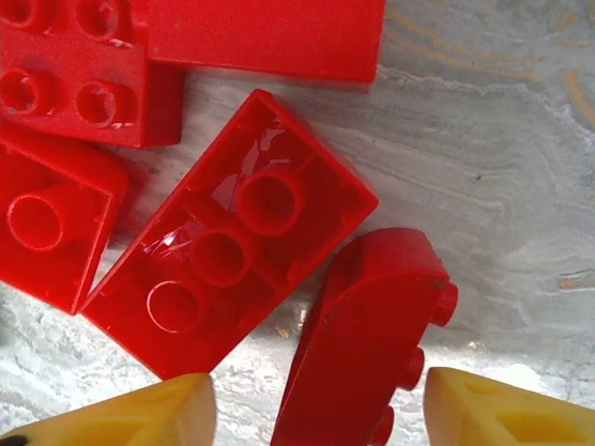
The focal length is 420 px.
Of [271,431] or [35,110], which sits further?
[271,431]

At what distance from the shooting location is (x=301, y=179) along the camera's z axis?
3.25 inches

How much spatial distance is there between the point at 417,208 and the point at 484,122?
0.081ft

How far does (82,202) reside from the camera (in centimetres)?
9.1

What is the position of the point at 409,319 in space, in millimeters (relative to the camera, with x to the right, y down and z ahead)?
(20, 17, 75)

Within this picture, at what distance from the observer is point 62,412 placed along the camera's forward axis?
0.132 m

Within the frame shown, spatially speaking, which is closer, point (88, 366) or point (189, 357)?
point (189, 357)

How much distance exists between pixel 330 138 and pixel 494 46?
0.137 feet

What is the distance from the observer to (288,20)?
6.7 centimetres

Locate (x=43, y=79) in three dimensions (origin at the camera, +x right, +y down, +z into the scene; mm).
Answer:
(-51, -29, 86)

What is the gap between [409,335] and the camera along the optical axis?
0.075 m

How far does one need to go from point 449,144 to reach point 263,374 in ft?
0.263

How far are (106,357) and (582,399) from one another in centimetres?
13.5

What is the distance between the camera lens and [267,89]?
100 mm

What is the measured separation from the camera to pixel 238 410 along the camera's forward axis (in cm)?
12.3

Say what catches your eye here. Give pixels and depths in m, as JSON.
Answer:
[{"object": "curved red brick", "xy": [357, 340], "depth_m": 0.077}, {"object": "upturned hollow brick", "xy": [224, 271], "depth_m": 0.089}, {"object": "studded square brick", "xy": [74, 57], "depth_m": 0.086}]

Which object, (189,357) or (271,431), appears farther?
(271,431)

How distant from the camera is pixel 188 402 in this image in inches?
3.04
